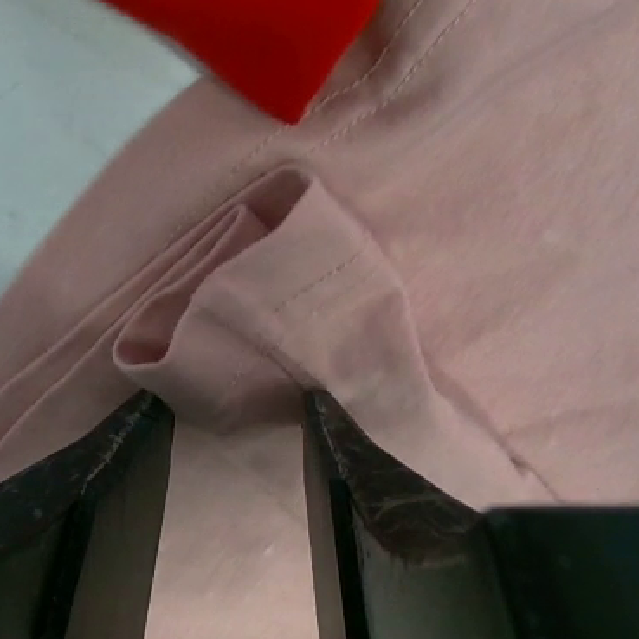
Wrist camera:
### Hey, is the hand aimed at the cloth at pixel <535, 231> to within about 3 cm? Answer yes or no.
no

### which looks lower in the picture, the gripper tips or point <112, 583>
In the picture, point <112, 583> appears lower than the gripper tips.

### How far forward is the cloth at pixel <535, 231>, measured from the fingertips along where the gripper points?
The approach depth from the fingertips to the cloth at pixel <535, 231> is about 0.033 m.

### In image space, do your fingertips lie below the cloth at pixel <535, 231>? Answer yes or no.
Yes.

